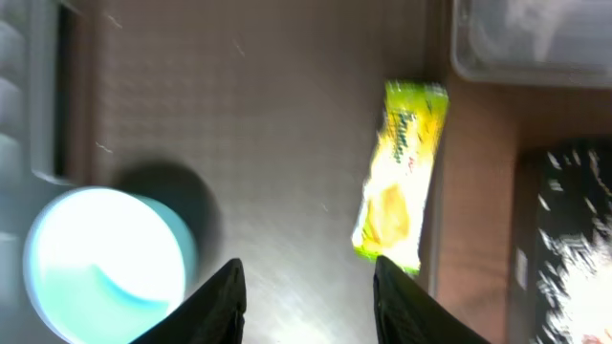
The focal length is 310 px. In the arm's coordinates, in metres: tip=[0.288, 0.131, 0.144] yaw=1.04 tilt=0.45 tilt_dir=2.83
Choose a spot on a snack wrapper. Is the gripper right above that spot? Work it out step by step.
Snack wrapper: pixel (396, 186)
Where the gripper would land: (323, 215)
Error right in the picture ≈ 0.053 m
Error up in the picture ≈ 0.024 m
Picture right, in the arm's axes = (cos(yaw), sin(yaw)) = (cos(1.04), sin(1.04)) = (0.506, 0.862)
Picture up, in the arm's axes = (-sin(yaw), cos(yaw)) = (-0.862, 0.506)
Move = error right * picture right + error up * picture up = 0.053 * (0.506, 0.862) + 0.024 * (-0.862, 0.506) = (0.006, 0.058) m
New position = tip + move = (0.288, 0.131) + (0.006, 0.058) = (0.294, 0.189) m
Length of the move = sqrt(0.006^2 + 0.058^2) = 0.058 m
Lined up (within 0.02 m)? 0.058 >= 0.02, so no
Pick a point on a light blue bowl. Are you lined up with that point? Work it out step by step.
Light blue bowl: pixel (109, 256)
Where the gripper would land: (323, 215)
Error right in the picture ≈ -0.189 m
Error up in the picture ≈ -0.040 m
Picture right, in the arm's axes = (cos(yaw), sin(yaw)) = (cos(1.04), sin(1.04)) = (0.506, 0.862)
Picture up, in the arm's axes = (-sin(yaw), cos(yaw)) = (-0.862, 0.506)
Move = error right * picture right + error up * picture up = -0.189 * (0.506, 0.862) + (-0.040) * (-0.862, 0.506) = (-0.061, -0.183) m
New position = tip + move = (0.288, 0.131) + (-0.061, -0.183) = (0.227, -0.052) m
Length of the move = sqrt((-0.061)^2 + (-0.183)^2) = 0.193 m
Lined up (within 0.02 m)? 0.193 >= 0.02, so no
